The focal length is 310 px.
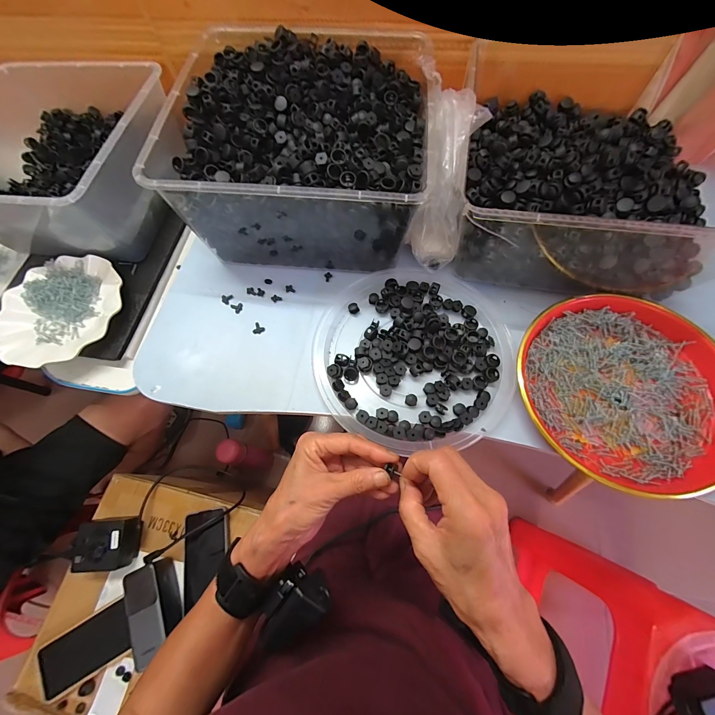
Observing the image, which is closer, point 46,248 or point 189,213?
point 189,213

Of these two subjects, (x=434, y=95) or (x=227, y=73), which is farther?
(x=227, y=73)

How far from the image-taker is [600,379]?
355 millimetres

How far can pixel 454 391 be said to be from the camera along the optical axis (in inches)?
14.41

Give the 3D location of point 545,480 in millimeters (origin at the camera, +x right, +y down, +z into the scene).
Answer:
(568, 373, 945)

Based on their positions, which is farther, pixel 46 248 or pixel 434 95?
pixel 46 248

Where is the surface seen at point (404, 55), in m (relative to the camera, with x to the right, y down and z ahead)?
(0.063, -0.401, 0.415)

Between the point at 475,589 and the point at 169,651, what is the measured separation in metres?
0.262

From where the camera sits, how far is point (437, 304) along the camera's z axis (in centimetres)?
40.6

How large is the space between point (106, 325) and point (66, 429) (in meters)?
0.272

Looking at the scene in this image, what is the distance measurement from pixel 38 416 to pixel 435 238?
1524 millimetres

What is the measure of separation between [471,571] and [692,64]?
0.619 metres

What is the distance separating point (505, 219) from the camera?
288 millimetres

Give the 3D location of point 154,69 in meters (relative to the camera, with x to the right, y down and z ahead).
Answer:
(-0.316, -0.450, 0.489)

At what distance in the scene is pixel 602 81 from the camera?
419 millimetres

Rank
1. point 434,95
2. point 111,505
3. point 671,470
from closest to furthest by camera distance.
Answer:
point 671,470, point 434,95, point 111,505

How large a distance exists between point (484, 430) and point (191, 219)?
41.2cm

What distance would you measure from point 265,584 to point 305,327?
271 mm

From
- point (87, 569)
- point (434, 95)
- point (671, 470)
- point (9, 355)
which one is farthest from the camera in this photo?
point (87, 569)

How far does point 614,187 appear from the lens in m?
0.344

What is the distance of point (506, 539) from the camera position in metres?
0.205

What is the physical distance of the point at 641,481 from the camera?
1.041 feet

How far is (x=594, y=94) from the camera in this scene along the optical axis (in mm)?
431
